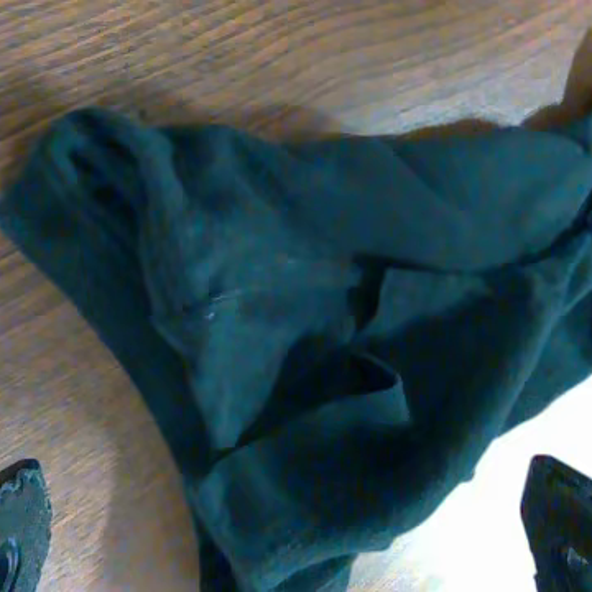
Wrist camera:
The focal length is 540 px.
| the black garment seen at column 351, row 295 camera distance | 17 centimeters |
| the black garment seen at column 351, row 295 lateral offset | 2 centimeters right |
